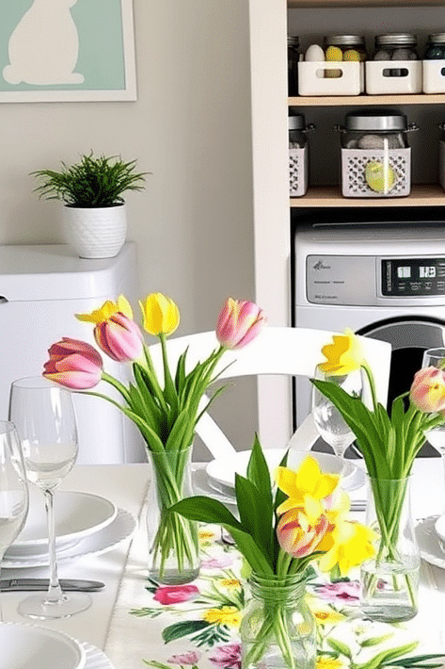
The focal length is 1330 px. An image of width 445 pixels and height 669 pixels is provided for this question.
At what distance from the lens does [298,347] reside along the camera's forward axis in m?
2.33

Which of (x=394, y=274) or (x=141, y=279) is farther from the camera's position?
(x=141, y=279)

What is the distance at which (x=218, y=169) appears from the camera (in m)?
3.87

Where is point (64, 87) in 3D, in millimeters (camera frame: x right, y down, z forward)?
(-443, -691, 3833)

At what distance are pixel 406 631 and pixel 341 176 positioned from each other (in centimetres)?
227

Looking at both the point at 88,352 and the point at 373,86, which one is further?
the point at 373,86

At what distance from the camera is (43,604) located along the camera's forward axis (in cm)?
149

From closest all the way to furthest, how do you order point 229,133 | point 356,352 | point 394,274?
1. point 356,352
2. point 394,274
3. point 229,133

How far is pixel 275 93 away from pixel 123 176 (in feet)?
2.10

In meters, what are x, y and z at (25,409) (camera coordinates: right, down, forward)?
(-0.22, 0.08, 1.49)

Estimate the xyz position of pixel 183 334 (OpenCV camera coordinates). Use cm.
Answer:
(-11, 0, 398)

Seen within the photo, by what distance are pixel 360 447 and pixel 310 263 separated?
6.31 ft

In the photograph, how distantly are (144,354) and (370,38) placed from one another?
2475 mm

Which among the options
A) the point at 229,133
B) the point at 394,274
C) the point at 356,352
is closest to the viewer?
the point at 356,352

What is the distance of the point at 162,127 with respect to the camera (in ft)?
12.6

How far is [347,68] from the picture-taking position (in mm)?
3372

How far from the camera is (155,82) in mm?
3835

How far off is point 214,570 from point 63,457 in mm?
242

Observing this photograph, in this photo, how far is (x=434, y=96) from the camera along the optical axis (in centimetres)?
337

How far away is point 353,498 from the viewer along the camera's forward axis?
176cm

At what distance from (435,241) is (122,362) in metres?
1.94

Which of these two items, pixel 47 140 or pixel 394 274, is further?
pixel 47 140

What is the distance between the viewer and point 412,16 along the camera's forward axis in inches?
148
